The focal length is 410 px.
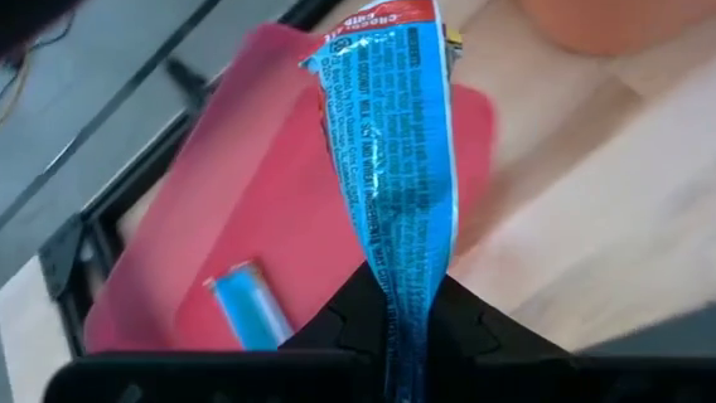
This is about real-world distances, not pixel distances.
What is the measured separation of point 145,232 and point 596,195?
323 mm

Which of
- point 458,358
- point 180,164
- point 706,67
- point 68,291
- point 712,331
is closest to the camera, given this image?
point 458,358

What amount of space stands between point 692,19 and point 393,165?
10.90 inches

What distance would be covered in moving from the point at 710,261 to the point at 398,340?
22.8cm

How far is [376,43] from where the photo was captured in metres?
0.08

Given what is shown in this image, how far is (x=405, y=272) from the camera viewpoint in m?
0.08

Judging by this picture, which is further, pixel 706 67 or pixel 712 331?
pixel 706 67

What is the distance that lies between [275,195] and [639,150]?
0.816 ft

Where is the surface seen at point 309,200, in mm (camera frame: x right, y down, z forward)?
(-37, 0, 309)

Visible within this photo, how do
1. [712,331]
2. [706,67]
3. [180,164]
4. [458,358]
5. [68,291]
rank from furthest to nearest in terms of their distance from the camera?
[68,291]
[180,164]
[706,67]
[712,331]
[458,358]

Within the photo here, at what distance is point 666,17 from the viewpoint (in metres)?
0.25

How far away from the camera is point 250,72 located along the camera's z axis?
0.32 m

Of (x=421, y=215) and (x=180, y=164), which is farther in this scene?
(x=180, y=164)

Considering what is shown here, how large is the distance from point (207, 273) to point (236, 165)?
0.302ft

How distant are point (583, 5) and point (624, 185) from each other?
0.394ft

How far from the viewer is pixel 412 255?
0.254 feet

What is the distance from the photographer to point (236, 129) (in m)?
0.34

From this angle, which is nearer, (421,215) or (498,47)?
(421,215)

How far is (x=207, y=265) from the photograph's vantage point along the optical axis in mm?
334

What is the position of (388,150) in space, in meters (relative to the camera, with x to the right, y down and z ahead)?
(0.006, -0.010, 0.078)

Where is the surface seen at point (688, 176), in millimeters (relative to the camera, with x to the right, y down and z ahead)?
(188, -14, 228)

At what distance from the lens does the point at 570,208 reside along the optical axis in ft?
0.82

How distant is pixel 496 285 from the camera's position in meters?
0.26
